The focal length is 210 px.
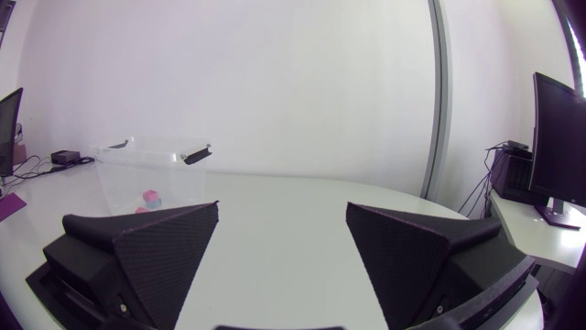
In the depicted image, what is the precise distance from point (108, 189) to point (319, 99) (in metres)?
0.732

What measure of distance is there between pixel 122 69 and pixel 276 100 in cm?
75.6

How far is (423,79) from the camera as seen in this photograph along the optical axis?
28.95 inches

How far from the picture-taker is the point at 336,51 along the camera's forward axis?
0.713 meters

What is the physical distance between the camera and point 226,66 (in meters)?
0.718

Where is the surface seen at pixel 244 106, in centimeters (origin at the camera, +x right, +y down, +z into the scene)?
(-14.8, -17.8, 75.5)

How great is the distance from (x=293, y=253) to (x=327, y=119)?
0.543 m

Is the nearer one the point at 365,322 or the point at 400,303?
the point at 400,303

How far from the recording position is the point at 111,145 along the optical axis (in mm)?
404

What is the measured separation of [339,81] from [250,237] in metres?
0.629

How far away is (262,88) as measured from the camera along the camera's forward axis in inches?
29.18

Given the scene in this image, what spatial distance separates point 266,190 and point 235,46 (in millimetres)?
542

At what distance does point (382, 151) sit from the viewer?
2.640 feet

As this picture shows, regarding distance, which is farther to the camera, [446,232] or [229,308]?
[229,308]

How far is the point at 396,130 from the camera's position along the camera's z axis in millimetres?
786

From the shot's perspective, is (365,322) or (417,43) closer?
(365,322)

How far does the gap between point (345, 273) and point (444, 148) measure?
0.559 meters

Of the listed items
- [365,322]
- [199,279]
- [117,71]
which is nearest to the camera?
[365,322]

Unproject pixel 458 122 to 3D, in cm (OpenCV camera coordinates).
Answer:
(91.6, -16.9, 80.7)

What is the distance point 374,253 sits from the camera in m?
0.072

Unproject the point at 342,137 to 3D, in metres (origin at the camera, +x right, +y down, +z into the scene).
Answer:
(0.226, -0.068, 0.788)

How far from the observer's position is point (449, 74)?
1.669 ft

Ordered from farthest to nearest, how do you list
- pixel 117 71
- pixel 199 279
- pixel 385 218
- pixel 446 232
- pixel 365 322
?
pixel 117 71, pixel 199 279, pixel 365 322, pixel 385 218, pixel 446 232
